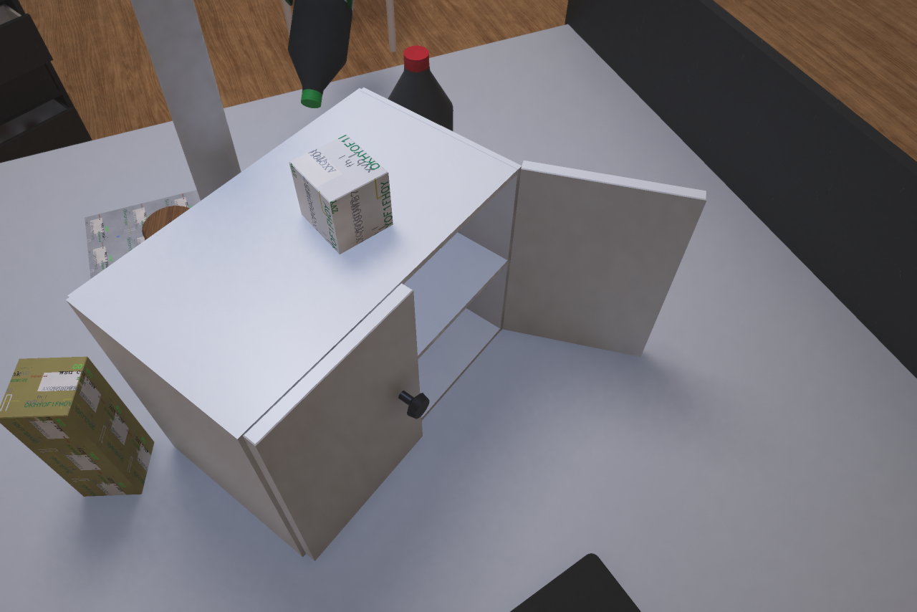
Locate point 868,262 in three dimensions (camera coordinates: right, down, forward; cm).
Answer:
(55.1, -5.8, 90.9)

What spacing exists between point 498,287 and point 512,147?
15.46 inches

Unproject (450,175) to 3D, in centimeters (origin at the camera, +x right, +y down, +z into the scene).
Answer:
(-0.8, -13.3, 69.3)

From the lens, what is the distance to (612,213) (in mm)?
720

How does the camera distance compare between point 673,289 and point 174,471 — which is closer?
point 174,471

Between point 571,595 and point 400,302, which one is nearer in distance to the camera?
point 400,302

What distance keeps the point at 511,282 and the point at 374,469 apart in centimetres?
28.2

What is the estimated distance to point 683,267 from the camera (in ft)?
3.309

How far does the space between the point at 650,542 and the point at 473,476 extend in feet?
0.698

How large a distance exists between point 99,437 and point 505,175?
0.495 meters

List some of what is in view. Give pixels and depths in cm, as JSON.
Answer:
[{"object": "bottle", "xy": [319, 44], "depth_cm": 98.5}]

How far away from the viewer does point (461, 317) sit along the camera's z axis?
939 millimetres

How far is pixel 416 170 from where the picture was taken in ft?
2.287

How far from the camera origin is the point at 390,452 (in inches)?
30.26

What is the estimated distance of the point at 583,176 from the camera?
0.695m

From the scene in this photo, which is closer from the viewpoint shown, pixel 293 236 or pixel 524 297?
pixel 293 236

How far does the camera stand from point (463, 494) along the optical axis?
794 millimetres

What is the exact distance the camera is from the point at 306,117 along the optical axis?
1207 millimetres
